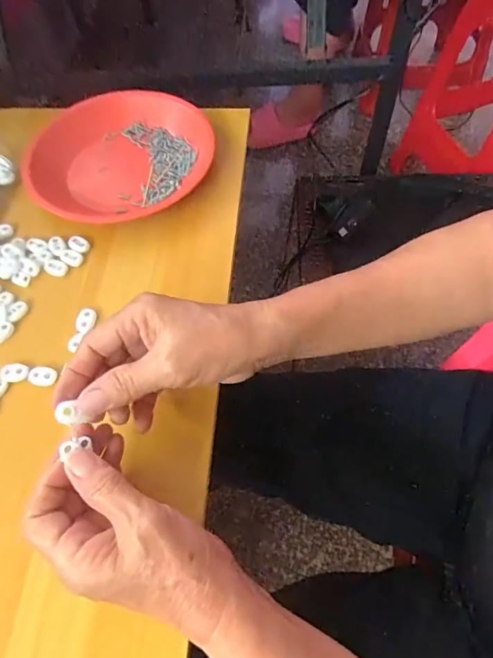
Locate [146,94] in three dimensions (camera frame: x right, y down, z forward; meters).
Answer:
(-0.114, -0.267, 0.494)

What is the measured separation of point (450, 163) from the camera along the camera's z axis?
113.8 centimetres

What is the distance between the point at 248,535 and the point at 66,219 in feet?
2.02

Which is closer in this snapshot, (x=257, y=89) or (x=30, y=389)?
(x=30, y=389)

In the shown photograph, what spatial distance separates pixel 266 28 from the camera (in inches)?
62.00

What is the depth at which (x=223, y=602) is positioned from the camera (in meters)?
0.23

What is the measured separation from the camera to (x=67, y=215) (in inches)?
16.46

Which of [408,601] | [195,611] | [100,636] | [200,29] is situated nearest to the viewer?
[195,611]

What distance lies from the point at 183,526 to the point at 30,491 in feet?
0.48

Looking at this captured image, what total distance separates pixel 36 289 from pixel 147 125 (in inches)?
9.33

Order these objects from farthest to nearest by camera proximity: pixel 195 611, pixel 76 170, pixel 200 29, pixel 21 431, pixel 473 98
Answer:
pixel 473 98 → pixel 200 29 → pixel 76 170 → pixel 21 431 → pixel 195 611

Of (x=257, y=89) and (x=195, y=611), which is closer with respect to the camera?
(x=195, y=611)

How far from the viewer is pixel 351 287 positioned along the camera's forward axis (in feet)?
1.02

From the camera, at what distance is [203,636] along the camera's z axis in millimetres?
234

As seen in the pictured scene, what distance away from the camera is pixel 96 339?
278mm

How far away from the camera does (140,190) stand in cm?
44.9

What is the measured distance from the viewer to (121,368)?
0.887ft

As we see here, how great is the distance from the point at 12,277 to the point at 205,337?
24.0 cm

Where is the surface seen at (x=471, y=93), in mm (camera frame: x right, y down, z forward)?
(577, -602, 1110)

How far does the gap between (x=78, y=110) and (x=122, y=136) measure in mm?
57

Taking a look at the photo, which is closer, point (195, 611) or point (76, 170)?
point (195, 611)

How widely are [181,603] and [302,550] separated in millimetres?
594

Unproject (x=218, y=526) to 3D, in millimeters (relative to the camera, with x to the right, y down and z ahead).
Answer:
(-50, 352, 775)
